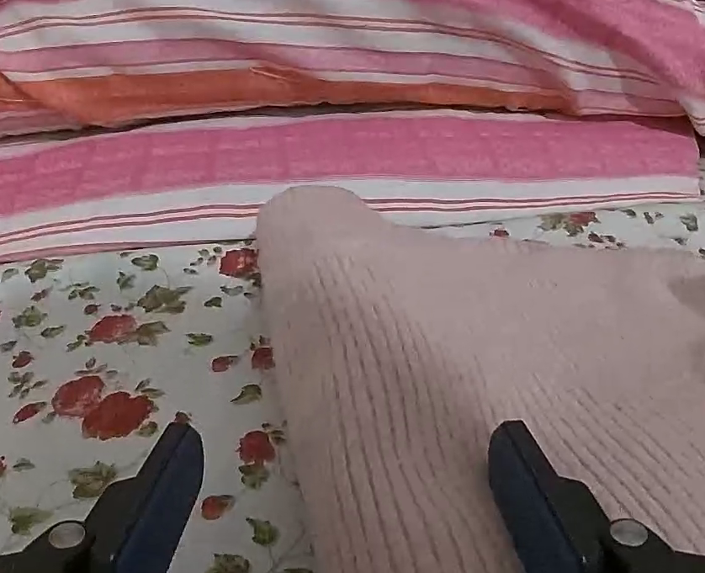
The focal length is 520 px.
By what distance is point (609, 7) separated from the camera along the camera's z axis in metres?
0.27

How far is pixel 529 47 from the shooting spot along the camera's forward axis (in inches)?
11.17

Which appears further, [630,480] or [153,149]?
[153,149]

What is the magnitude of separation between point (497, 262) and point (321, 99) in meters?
0.17

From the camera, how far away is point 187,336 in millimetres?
194

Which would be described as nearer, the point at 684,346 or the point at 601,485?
the point at 601,485

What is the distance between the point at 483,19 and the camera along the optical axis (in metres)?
0.27

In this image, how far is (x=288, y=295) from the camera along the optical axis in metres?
0.16

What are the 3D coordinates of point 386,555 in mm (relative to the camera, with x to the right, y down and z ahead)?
(7, 55, 95)

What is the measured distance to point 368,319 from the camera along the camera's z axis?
14.7 cm

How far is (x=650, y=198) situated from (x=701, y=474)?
0.23 meters

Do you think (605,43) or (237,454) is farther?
(605,43)

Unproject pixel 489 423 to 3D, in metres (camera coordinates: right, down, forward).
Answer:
(0.034, 0.034, 0.122)

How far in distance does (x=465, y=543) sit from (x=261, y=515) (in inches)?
2.61

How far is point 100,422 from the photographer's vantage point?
15.7 cm

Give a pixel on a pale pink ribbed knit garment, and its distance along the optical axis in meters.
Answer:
(521, 346), 0.149 meters

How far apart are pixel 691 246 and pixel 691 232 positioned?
1.7 cm

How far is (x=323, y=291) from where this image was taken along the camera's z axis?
15.6 cm
